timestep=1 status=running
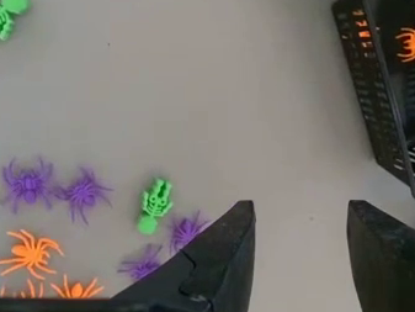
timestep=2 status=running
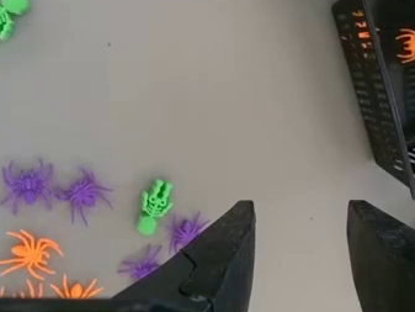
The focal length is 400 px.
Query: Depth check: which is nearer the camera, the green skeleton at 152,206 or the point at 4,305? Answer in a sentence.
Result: That would be the point at 4,305.
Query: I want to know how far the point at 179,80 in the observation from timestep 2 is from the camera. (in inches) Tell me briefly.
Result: Around 9.9 inches.
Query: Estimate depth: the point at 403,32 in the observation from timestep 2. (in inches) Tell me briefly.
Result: 11.6 inches from the camera.
